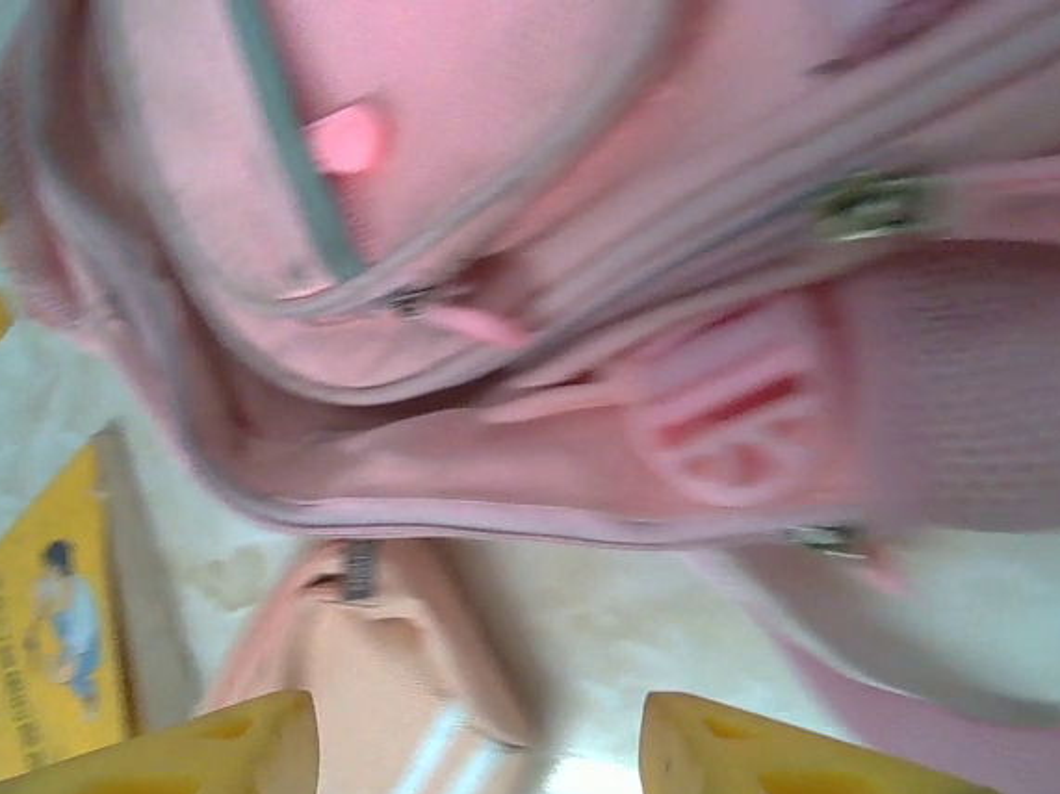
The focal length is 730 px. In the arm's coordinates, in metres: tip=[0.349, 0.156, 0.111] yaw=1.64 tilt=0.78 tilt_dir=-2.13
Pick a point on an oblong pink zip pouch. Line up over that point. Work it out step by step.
Oblong pink zip pouch: at (411, 724)
Going straight down, the gripper lands at: (743, 591)
Error right in the image ≈ -0.089 m
Error up in the image ≈ -0.048 m
Image right, in the arm's axes = (cos(yaw), sin(yaw)) = (cos(1.64), sin(1.64)) = (-0.069, 0.998)
Image up, in the arm's axes = (-sin(yaw), cos(yaw)) = (-0.998, -0.069)
Move = error right * image right + error up * image up = -0.089 * (-0.069, 0.998) + (-0.048) * (-0.998, -0.069) = (0.054, -0.086) m
New position = tip + move = (0.349, 0.156) + (0.054, -0.086) = (0.403, 0.070) m
Length of the move = sqrt(0.054^2 + (-0.086)^2) = 0.102 m
Lined up to begin with (within 0.02 m)? 0.102 >= 0.02, so no
